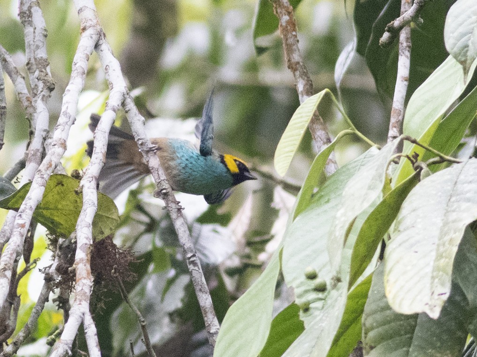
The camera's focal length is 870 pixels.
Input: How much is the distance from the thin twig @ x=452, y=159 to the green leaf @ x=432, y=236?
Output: 9.7 cm
